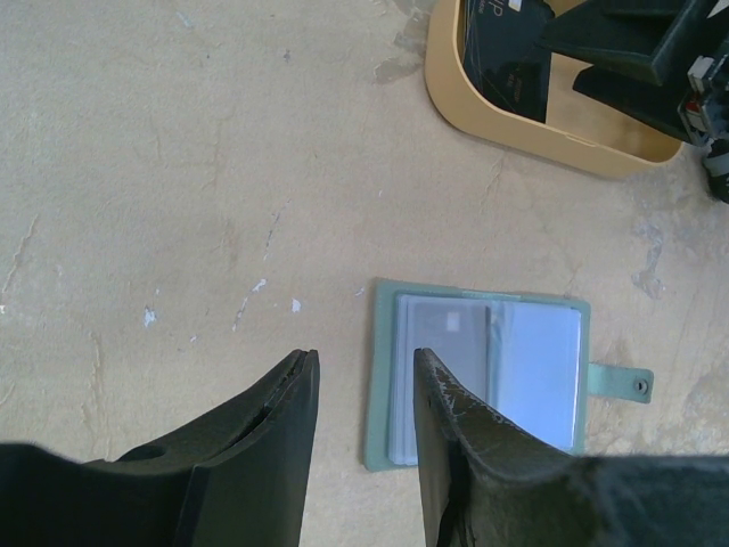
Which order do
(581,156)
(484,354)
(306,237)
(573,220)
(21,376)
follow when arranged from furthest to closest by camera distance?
(573,220) > (581,156) > (484,354) > (306,237) > (21,376)

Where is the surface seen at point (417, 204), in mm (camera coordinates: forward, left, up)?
(294, -32, 41)

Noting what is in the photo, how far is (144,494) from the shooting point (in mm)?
44

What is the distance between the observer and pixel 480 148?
1.025 feet

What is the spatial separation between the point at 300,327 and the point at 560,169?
212 millimetres

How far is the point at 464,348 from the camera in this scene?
28.6cm

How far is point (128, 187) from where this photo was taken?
0.783ft

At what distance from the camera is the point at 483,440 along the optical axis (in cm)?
7.8

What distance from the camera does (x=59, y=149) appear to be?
230mm

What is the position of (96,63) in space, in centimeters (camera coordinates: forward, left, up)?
(23.8, 12.7, 10.0)

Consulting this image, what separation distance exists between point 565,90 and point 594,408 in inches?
8.81

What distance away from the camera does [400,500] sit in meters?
0.28

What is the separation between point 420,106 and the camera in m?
0.30

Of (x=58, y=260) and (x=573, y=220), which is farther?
(x=573, y=220)

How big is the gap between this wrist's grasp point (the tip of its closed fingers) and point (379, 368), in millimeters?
127

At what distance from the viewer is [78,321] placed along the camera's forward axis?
0.745 feet

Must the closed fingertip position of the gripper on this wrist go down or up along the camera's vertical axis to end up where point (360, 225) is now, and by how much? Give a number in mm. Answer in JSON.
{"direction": "up", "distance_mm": 54}

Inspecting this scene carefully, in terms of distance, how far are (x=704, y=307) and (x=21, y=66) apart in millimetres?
473

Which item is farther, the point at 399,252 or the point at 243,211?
the point at 399,252

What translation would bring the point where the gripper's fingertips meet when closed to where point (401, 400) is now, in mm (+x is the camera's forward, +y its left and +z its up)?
(121, -20, -44)

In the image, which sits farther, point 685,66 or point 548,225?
point 548,225

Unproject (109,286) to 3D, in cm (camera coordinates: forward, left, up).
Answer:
(23.3, 11.8, -0.6)

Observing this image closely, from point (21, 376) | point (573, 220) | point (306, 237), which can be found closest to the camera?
point (21, 376)

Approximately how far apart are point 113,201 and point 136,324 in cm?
5.9

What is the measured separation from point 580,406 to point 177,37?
12.76 inches

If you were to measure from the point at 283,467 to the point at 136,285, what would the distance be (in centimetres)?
17.1

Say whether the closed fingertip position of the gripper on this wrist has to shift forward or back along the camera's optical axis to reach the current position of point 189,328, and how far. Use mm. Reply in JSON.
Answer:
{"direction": "forward", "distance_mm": 96}
